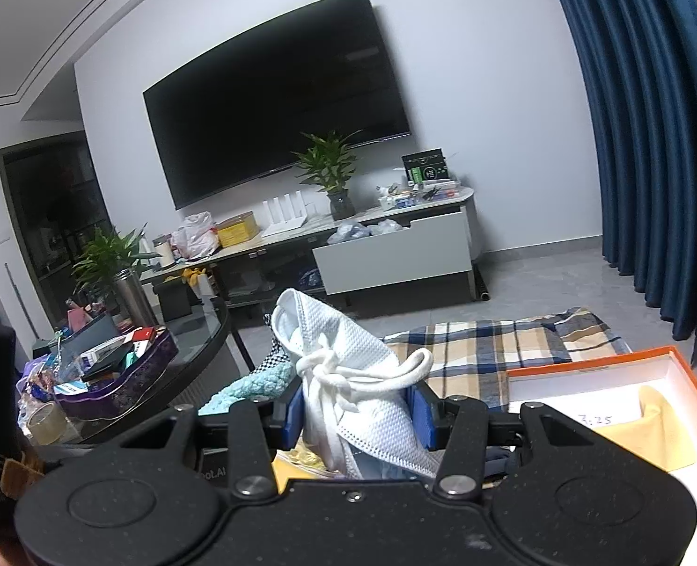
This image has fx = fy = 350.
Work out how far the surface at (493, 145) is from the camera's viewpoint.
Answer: Roughly 1.45 m
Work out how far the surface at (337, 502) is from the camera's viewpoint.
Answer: Roughly 0.05 m
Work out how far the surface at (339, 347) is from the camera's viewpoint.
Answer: Roughly 0.13 m
